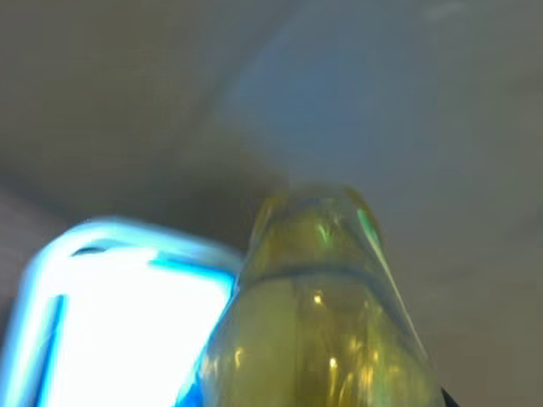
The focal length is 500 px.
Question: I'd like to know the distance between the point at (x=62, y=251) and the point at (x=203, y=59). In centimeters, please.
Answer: ~9.9 cm

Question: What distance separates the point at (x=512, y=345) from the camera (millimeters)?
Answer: Looks like 262 mm.

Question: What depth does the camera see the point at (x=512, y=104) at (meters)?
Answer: That's 0.190 m.

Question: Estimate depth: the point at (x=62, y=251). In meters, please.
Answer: 0.185 m, roughly.

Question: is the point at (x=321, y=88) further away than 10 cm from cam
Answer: Yep.

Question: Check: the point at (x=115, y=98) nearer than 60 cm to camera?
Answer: Yep.

